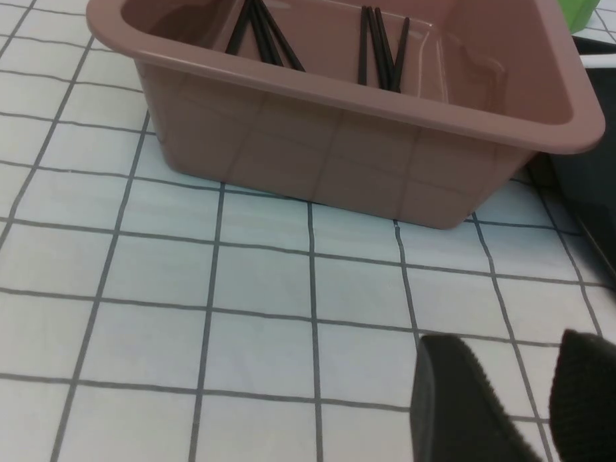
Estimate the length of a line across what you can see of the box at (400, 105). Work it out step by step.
Real span ≈ 19.4 cm
Edge pixels: (147, 105), (599, 105)
Apparent span = 599 − 147 = 452 px
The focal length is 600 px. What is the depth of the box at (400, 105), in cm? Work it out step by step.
Distance from the camera = focal length × real span ÷ apparent span = 600 × 19.4 ÷ 452 = 25.8 cm
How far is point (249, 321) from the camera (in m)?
0.254
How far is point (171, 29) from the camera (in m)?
0.318
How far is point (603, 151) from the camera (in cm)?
36.9
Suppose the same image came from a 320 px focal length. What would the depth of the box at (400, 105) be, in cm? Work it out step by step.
Distance from the camera = focal length × real span ÷ apparent span = 320 × 19.4 ÷ 452 = 13.7 cm
